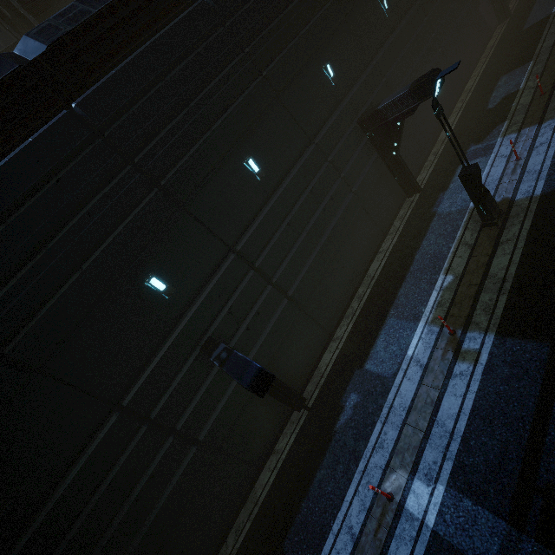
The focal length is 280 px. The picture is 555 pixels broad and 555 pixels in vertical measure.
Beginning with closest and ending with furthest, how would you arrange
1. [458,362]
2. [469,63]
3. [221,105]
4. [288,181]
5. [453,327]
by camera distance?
[458,362], [453,327], [221,105], [288,181], [469,63]

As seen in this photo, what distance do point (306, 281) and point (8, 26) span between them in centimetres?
2087

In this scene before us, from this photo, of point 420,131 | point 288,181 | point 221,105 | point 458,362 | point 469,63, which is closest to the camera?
point 458,362

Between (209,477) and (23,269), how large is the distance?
8650 millimetres

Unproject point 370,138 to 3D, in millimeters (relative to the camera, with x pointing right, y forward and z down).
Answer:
(4428, 13180, -6610)

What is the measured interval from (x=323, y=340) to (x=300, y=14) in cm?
1354

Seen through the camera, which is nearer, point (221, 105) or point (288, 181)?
point (221, 105)

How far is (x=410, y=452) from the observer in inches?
296

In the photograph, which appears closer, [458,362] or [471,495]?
[471,495]

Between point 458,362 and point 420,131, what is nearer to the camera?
point 458,362

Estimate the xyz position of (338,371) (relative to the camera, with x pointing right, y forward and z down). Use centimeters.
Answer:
(242, 1098, 372)

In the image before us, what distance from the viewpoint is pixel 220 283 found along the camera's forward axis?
960cm

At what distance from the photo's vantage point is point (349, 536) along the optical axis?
735 cm

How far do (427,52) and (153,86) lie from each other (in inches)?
629

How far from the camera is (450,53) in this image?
56.1 feet

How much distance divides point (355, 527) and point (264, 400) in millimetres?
4662

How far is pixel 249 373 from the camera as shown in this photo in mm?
6379

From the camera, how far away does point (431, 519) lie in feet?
21.1

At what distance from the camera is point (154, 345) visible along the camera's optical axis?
28.6ft

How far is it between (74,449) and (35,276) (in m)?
4.87

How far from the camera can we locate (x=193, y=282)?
9.34 metres

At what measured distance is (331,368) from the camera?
1134 centimetres

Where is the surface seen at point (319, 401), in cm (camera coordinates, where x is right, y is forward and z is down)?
(162, 1071, 480)
